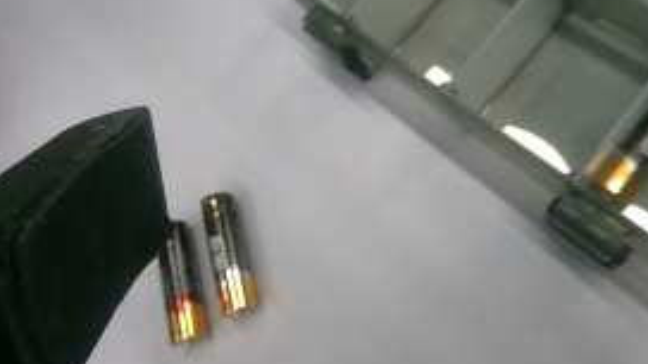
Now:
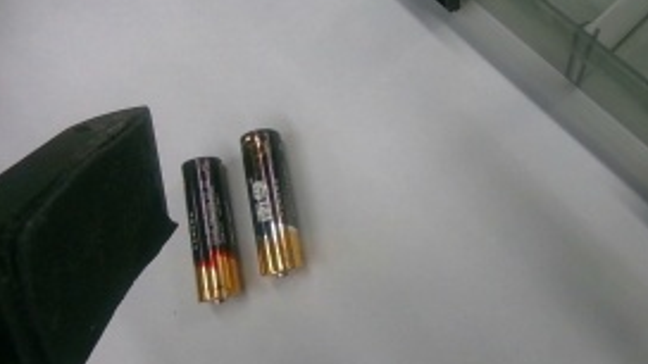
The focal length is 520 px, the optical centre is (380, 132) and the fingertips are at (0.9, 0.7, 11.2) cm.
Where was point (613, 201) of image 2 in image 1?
[505, 223]
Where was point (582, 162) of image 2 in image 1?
[478, 194]
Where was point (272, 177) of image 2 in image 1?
[228, 232]
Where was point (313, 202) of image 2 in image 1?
[263, 250]
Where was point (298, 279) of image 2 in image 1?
[254, 317]
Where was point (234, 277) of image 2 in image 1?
[200, 320]
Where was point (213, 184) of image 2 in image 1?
[180, 243]
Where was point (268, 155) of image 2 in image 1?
[223, 214]
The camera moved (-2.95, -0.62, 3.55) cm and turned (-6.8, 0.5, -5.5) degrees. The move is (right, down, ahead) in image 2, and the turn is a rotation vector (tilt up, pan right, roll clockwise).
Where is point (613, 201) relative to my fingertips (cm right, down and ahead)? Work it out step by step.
In image 1: (505, 223)
Lens distortion: small
With the camera's turn undone = (505, 223) rotated by (6.8, -0.5, 5.5) degrees = (492, 171)
Shift in x = 492 - 613 = -121 px
Pixels from centre = 492 - 380 = 112 px
Depth = (focal length · move right - pixels from centre · move ahead) / shift = (520 · (-2.95) - 112 · 3.55) / (-121) = (-1534 - 397.6) / (-121) = -1931.6 / (-121) = 16.0 cm
Right of the camera = (x - centre x) · depth / focal length = (613 - 380) · 16.0 / 520 = 7.2 cm
Down from the camera = (y - centre y) · depth / focal length = (201 - 132) · 16.0 / 520 = 2.1 cm
From the fingertips = (right, down, depth) - fingertips = (7.2, 2.1, 16.0) - (0.9, 0.7, 11.2) = (6.3, 1.4, 4.8) cm
Is that point where the fingertips would close? no
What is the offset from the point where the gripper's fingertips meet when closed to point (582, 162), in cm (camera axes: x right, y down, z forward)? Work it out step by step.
In image 1: (478, 194)
Lens distortion: small
With the camera's turn undone = (478, 194) rotated by (6.8, -0.5, 5.5) degrees = (469, 141)
Shift in x = 469 - 582 = -113 px
Pixels from centre = 469 - 380 = 89 px
Depth = (focal length · move right - pixels from centre · move ahead) / shift = (520 · (-2.95) - 89 · 3.55) / (-113) = (-1534 - 315.95) / (-113) = -1849.95 / (-113) = 16.4 cm
Right of the camera = (x - centre x) · depth / focal length = (582 - 380) · 16.4 / 520 = 6.4 cm
Down from the camera = (y - centre y) · depth / focal length = (162 - 132) · 16.4 / 520 = 0.9 cm
From the fingertips = (right, down, depth) - fingertips = (6.4, 0.9, 16.4) - (0.9, 0.7, 11.2) = (5.5, 0.2, 5.2) cm
Is that point where the fingertips would close? no
